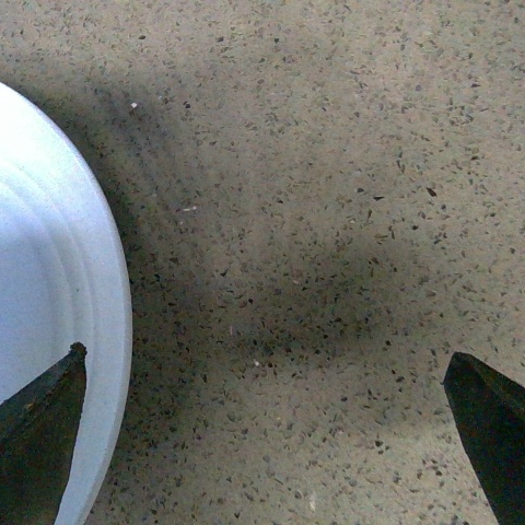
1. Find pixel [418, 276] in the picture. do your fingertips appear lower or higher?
Lower.
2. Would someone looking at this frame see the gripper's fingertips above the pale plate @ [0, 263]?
No.
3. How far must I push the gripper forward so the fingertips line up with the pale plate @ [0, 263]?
Roughly 6.8 centimetres.
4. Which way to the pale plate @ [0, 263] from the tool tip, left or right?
Left.
